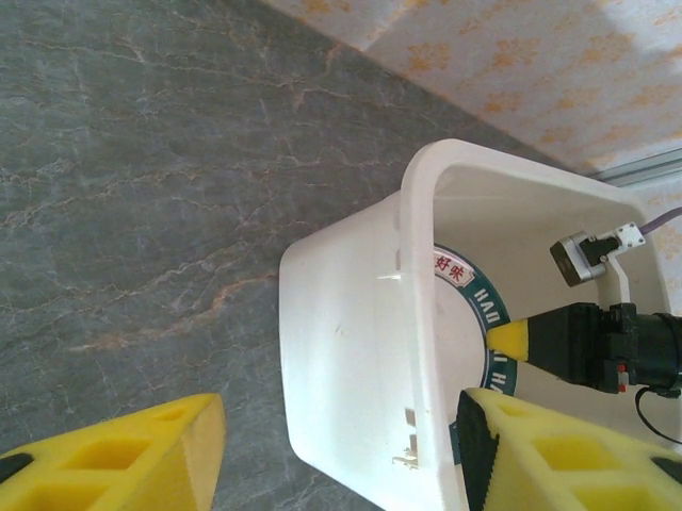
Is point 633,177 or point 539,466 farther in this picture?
point 633,177

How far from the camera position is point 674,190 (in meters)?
0.69

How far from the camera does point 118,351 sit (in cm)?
27.0

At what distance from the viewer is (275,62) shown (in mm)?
381

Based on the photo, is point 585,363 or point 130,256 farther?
point 585,363

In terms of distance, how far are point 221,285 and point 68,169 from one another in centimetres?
12.6

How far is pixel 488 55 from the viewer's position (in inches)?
18.07

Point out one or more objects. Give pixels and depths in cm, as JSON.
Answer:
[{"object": "bin", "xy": [351, 341], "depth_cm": 24.9}]

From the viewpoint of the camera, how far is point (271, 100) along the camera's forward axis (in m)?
0.37

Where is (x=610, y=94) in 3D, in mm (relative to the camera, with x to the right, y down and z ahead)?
(348, -206, 527)

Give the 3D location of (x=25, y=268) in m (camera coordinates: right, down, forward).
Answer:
(-0.186, 0.007, 0.248)

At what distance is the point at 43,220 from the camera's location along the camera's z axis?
256 mm

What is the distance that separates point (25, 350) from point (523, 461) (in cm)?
27.7

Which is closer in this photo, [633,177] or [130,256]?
[130,256]

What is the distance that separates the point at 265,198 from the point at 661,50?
18.01 inches

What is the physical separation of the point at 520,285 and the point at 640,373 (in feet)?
0.59

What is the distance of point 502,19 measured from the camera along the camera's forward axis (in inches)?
16.13

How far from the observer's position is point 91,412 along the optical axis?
25.6 centimetres
